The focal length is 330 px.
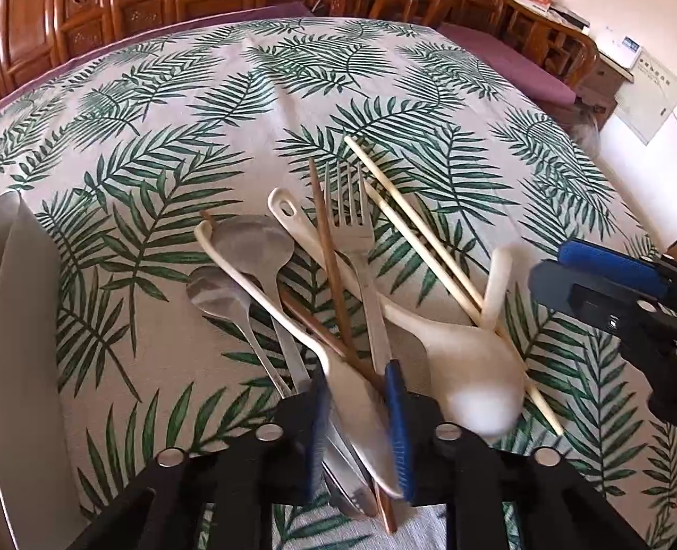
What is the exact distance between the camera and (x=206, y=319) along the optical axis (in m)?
0.147

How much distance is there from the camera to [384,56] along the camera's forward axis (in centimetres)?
34.5

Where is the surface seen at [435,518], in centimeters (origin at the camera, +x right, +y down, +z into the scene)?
(4.1, 10.6, 10.9)

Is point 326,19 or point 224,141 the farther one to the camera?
point 326,19

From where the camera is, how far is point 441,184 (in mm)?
218

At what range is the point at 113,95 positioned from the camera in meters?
0.251

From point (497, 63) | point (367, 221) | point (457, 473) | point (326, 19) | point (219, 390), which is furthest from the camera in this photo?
point (497, 63)

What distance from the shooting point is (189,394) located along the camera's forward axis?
5.02 inches

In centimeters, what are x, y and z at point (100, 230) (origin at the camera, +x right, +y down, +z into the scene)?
(-15.1, -3.0, 16.5)

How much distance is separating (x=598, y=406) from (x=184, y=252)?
26.1 cm

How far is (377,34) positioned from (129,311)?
49.1cm

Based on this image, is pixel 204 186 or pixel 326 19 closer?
pixel 204 186

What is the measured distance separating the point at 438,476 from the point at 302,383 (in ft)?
0.269

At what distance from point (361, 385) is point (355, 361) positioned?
0.064ft

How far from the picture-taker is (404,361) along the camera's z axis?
14.8 centimetres

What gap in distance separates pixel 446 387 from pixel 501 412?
0.098 feet

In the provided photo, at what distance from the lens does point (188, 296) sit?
0.149m

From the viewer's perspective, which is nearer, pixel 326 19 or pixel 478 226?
pixel 478 226

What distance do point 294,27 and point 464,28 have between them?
38.11 inches

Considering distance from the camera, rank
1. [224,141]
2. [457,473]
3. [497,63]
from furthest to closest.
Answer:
[497,63] → [224,141] → [457,473]

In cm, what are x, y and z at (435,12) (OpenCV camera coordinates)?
(19.9, -58.1, 52.2)

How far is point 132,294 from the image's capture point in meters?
0.148

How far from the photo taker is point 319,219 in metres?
0.184
